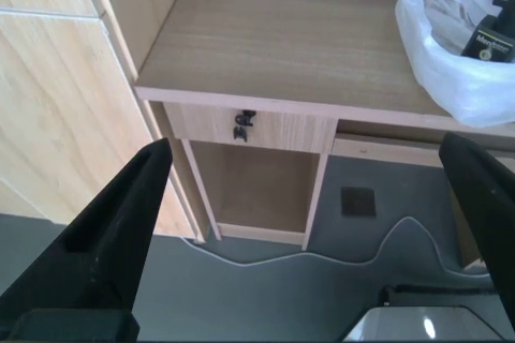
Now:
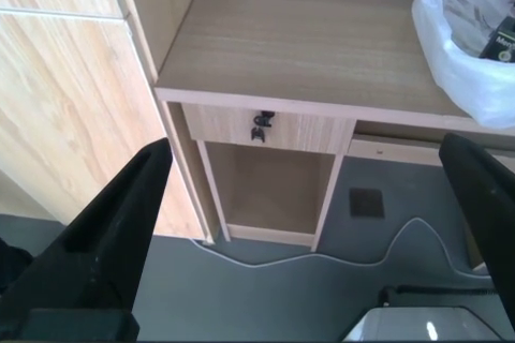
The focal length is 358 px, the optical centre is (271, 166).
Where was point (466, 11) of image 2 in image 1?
[451, 9]
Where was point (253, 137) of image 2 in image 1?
[235, 136]
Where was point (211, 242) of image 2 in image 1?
[202, 241]
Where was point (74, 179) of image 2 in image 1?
[61, 178]
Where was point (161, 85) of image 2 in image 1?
[141, 84]
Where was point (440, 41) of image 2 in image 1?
[421, 38]
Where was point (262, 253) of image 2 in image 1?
[253, 252]
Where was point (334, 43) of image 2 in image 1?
[316, 41]
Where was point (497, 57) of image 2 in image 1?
[478, 55]
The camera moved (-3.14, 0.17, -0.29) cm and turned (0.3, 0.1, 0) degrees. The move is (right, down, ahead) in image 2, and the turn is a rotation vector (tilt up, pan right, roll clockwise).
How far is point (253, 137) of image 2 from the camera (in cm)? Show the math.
Match in image 1: (235, 136)
Lens distortion: small
Corrected for the turn = (235, 136) rotated by (-0.3, -0.1, 0) degrees = (234, 138)
Parallax in x = 234 - 253 = -19 px
Pixels from centre = 234 - 271 = -37 px
Depth = (focal length * move right - pixels from centre * move ahead) / parallax = (358 * (-3.14) - (-37) * (-0.29)) / (-19) = (-1124.12 - 10.73) / (-19) = -1134.85 / (-19) = 59.7 cm
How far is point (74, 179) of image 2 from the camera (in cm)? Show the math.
Match in image 1: (61, 178)
Lens distortion: small
Corrected for the turn = (61, 178) rotated by (-0.3, -0.1, 0) degrees = (60, 180)
Parallax in x = 60 - 74 = -14 px
Pixels from centre = 60 - 271 = -211 px
Depth = (focal length * move right - pixels from centre * move ahead) / parallax = (358 * (-3.14) - (-211) * (-0.29)) / (-14) = (-1124.12 - 61.19) / (-14) = -1185.31 / (-14) = 84.7 cm
